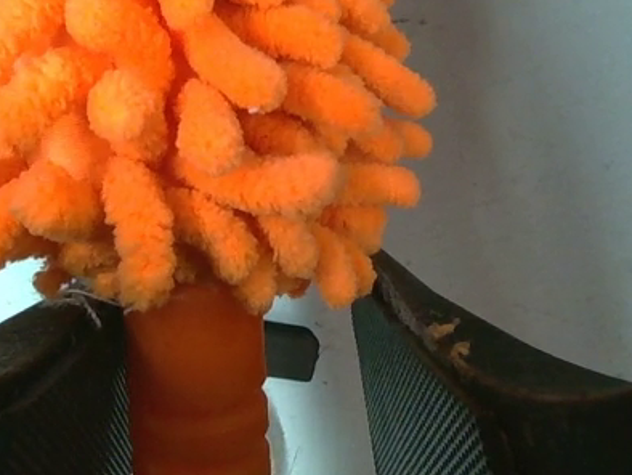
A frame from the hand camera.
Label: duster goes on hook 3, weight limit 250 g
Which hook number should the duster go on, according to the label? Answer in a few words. Hook 3
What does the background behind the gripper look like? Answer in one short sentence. It is a plain, pale greyish-white surface.
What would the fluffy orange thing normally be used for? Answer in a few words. Dusting or cleaning surfaces
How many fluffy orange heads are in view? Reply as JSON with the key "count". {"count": 1}
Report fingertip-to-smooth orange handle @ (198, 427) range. 0.050 m
